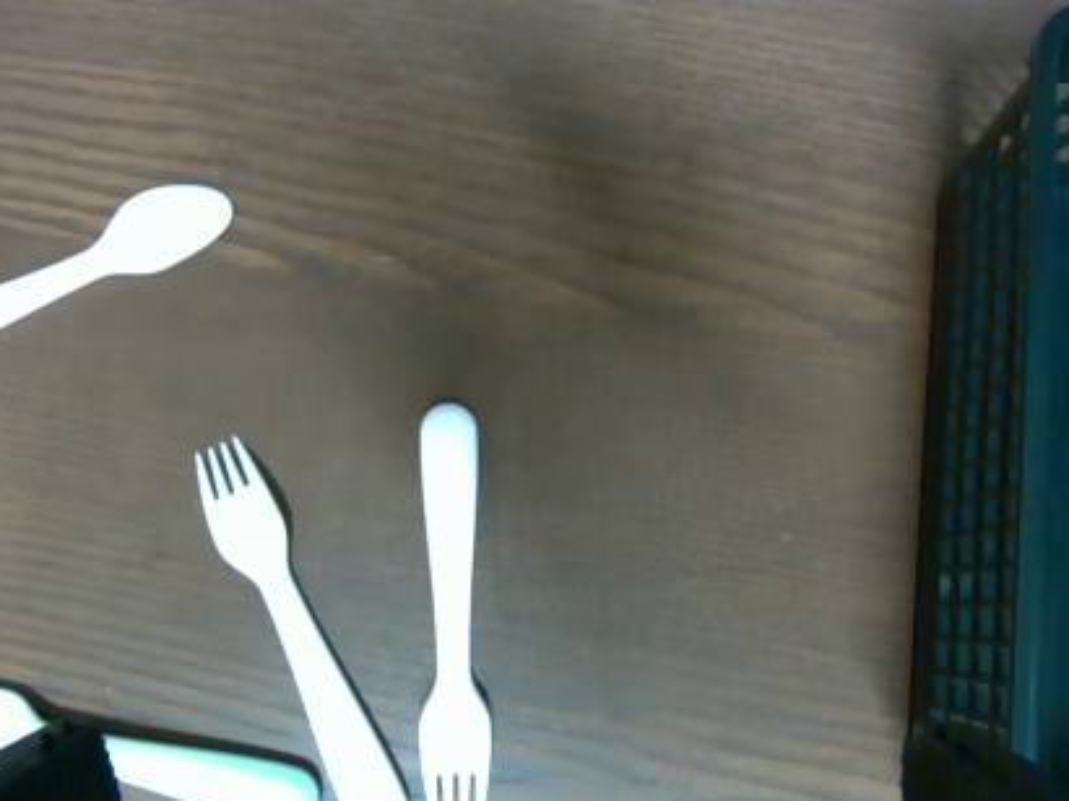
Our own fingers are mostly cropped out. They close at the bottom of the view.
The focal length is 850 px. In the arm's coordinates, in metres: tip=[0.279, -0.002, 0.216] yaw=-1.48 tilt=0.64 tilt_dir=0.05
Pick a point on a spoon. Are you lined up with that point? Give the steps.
Spoon: pixel (167, 222)
Going straight down, the gripper lands at: (472, 667)
Offset right in the picture ≈ -0.127 m
Offset up in the picture ≈ 0.174 m
Picture right, in the arm's axes = (cos(yaw), sin(yaw)) = (cos(-1.48), sin(-1.48)) = (0.091, -0.996)
Picture up, in the arm's axes = (-sin(yaw), cos(yaw)) = (0.996, 0.091)
Move = offset right × picture right + offset up × picture up = -0.127 × (0.091, -0.996) + 0.174 × (0.996, 0.091) = (0.162, 0.142) m
Goal = tip + move = (0.279, -0.002) + (0.162, 0.142) = (0.441, 0.140) m
Length of the move = √(0.162² + 0.142²) = 0.215 m
Lined up (within 0.02 m)? 0.215 ≥ 0.02, so no
